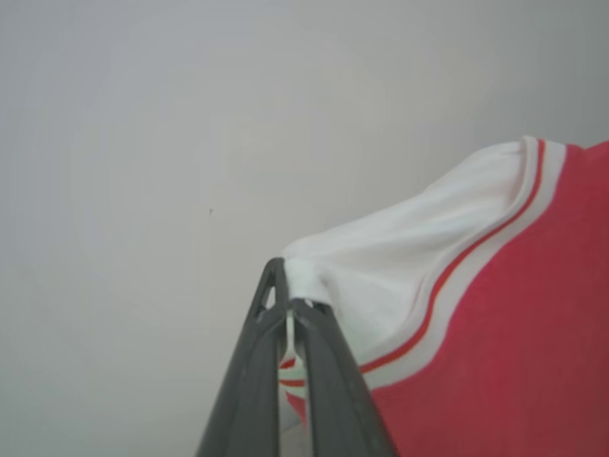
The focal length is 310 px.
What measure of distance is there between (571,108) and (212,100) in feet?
1.465

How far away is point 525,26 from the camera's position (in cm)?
33.3

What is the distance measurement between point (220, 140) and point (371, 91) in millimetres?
190

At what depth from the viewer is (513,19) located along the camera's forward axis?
13.00 inches

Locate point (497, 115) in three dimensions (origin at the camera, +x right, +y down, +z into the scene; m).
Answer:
(0.233, -0.136, 0.379)

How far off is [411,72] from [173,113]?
28.0 cm

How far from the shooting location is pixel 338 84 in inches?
14.63

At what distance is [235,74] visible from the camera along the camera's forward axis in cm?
35.4

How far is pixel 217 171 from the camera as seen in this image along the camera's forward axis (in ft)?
1.240

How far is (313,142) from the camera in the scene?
15.01 inches

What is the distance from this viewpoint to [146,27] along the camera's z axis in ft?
1.068

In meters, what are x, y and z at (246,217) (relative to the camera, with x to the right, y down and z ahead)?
(-0.076, -0.014, 0.402)

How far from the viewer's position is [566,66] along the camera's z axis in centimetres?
36.3

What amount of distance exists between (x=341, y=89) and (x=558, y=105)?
0.272m
